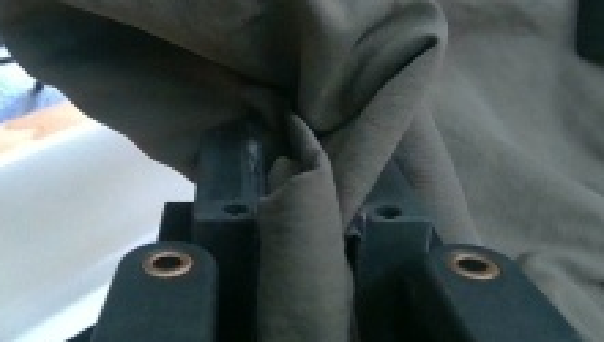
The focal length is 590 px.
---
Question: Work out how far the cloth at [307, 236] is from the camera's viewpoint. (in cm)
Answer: Roughly 7.6 cm

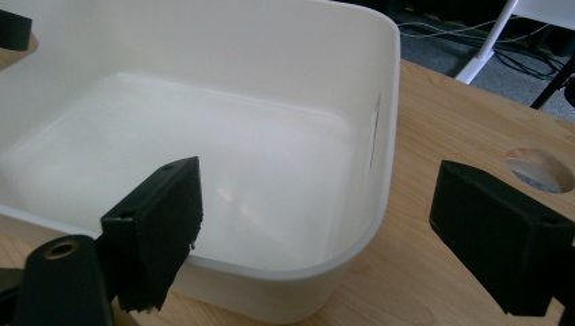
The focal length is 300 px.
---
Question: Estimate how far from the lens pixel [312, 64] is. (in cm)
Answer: Roughly 24.2 cm

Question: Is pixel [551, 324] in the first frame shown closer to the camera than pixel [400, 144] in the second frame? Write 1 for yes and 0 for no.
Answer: 1

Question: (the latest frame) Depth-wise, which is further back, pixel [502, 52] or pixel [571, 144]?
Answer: Pixel [502, 52]

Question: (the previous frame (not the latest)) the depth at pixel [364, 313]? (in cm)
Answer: Roughly 8.3 cm

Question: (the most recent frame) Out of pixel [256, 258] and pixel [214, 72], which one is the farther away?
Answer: Pixel [214, 72]

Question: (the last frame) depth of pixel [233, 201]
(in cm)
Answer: Roughly 20.6 cm

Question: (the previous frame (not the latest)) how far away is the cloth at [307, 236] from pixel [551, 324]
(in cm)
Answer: Roughly 2.8 cm

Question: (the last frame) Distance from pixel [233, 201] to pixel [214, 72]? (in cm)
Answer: Roughly 13.1 cm

